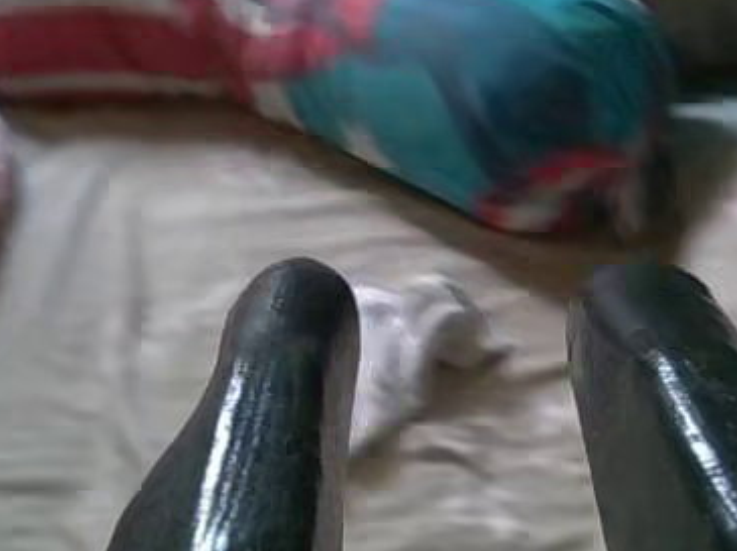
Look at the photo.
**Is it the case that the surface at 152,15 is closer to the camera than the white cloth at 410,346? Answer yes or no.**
no

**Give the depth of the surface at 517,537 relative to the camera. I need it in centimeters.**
about 46cm

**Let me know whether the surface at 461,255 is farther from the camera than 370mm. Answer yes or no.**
yes

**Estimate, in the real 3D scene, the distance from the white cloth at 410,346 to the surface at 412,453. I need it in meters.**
about 0.07m

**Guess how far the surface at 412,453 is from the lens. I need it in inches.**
about 20in

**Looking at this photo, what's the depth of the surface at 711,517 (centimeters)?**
about 6cm

